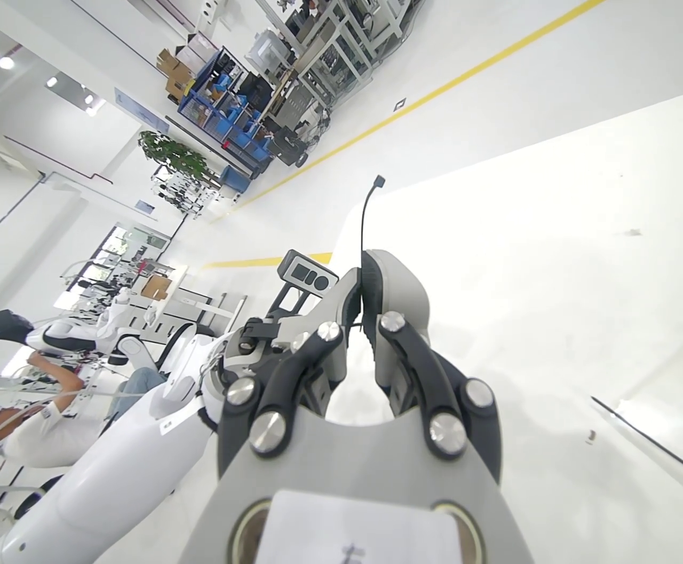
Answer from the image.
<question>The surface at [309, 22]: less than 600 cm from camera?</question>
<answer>yes</answer>
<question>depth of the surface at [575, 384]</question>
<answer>Around 23.0 cm.</answer>
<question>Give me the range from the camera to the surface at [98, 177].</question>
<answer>Close to 485.2 cm.</answer>
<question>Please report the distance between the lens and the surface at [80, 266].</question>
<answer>It's about 450.4 cm away.</answer>
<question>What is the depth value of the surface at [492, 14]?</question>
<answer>That's 204.2 cm.</answer>
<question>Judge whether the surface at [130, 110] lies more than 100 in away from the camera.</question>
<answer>yes</answer>
